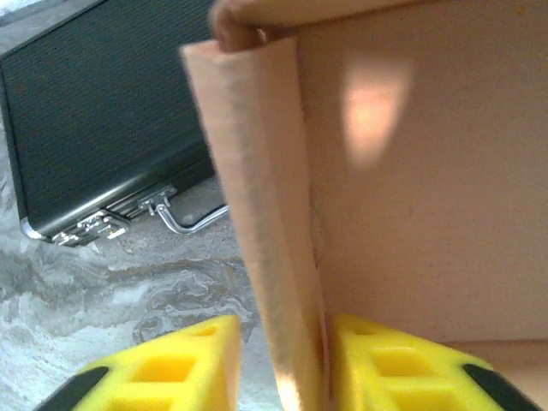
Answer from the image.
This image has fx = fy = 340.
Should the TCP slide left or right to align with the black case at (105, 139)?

Relative to my fingers, the black case is on my left.

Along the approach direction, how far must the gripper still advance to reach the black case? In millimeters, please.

The forward offset of the black case from the gripper's fingertips along the gripper's pointing direction is 194 millimetres.

